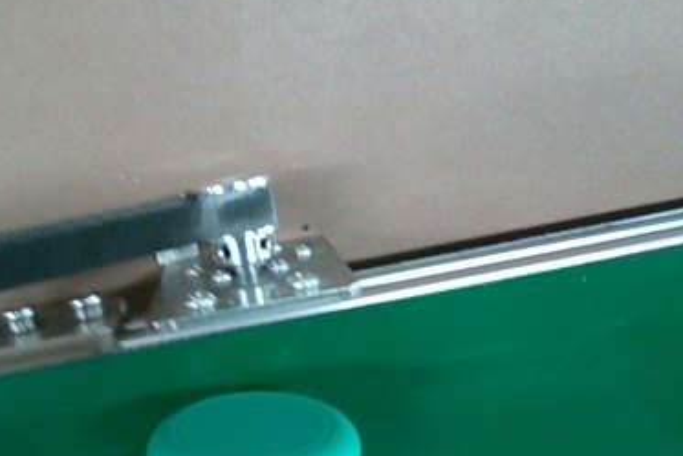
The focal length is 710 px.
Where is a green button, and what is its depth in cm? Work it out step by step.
Position in the image: (253, 451)
Edge pixels: (147, 451), (359, 451)
Apparent size = 359 - 147 = 212 px
True size ~ 3.9 cm
Distance = focal length * true size / apparent size = 710 * 3.9 / 212 = 13.1 cm
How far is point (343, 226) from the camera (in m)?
0.225
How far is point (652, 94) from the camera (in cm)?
22.8
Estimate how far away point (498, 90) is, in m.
0.221
